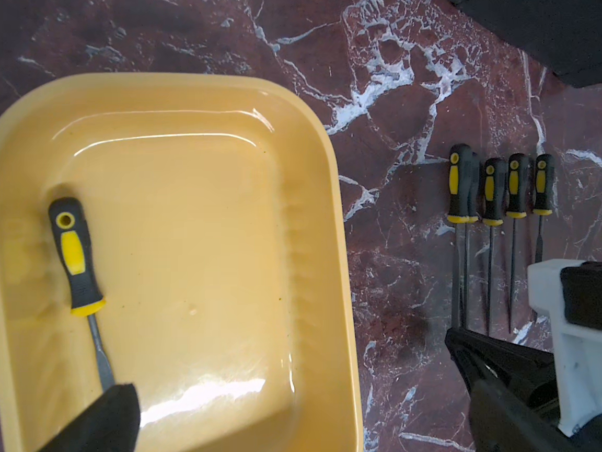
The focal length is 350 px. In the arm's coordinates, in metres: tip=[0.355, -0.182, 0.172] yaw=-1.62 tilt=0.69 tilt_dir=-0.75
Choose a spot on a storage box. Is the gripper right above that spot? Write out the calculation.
Storage box: pixel (155, 84)
Where the gripper would land: (195, 290)
Gap right in the picture ≈ -0.031 m
Gap up in the picture ≈ 0.103 m
Picture right, in the arm's axes = (cos(yaw), sin(yaw)) = (cos(-1.62), sin(-1.62)) = (-0.049, -0.999)
Picture up, in the arm's axes = (-sin(yaw), cos(yaw)) = (0.999, -0.049)
Move = gap right · picture right + gap up · picture up = -0.031 · (-0.049, -0.999) + 0.103 · (0.999, -0.049) = (0.104, 0.026) m
Goal = tip + move = (0.355, -0.182) + (0.104, 0.026) = (0.459, -0.156) m
Distance to move = √(0.104² + 0.026²) = 0.107 m
Lined up (within 0.02 m)? 0.107 ≥ 0.02, so no
